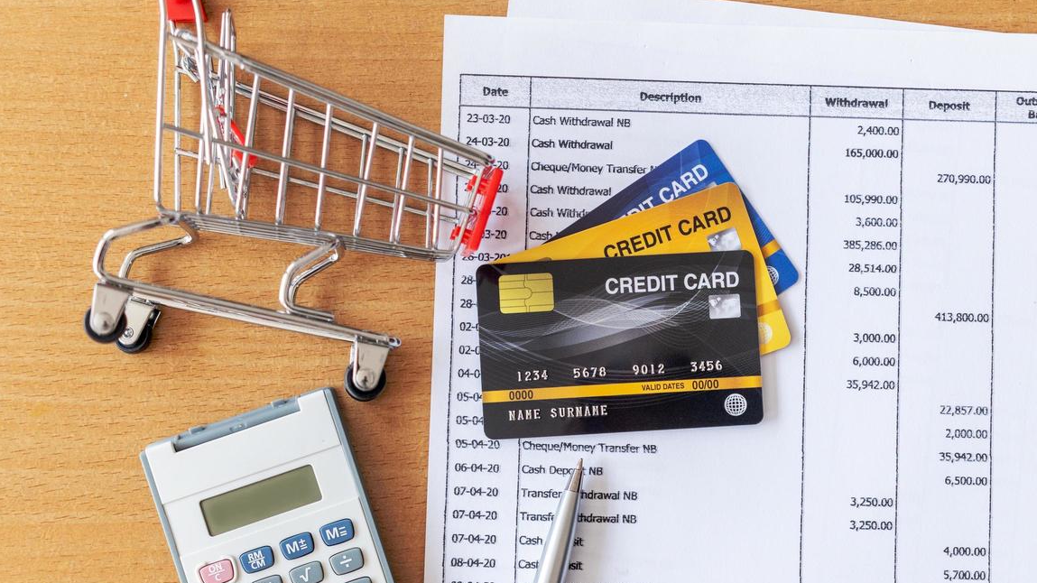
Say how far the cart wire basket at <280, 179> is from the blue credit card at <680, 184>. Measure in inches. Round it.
About 5 inches.
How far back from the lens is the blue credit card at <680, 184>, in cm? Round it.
About 36 centimetres.
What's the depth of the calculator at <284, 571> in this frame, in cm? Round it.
About 34 centimetres.
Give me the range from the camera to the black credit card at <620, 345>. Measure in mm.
About 355 millimetres.
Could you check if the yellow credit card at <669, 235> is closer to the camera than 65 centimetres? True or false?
True.
